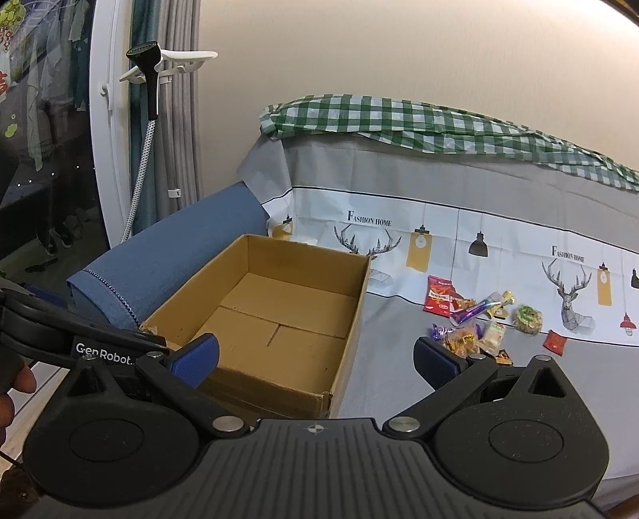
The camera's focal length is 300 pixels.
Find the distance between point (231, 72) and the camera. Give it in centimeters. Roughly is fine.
93 centimeters.
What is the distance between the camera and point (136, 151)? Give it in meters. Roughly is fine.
0.86 meters.
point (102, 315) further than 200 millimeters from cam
Yes.
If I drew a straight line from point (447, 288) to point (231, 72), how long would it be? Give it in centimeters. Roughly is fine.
106 centimeters.
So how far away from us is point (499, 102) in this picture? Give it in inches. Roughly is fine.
28 inches.
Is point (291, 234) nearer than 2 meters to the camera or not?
Yes.
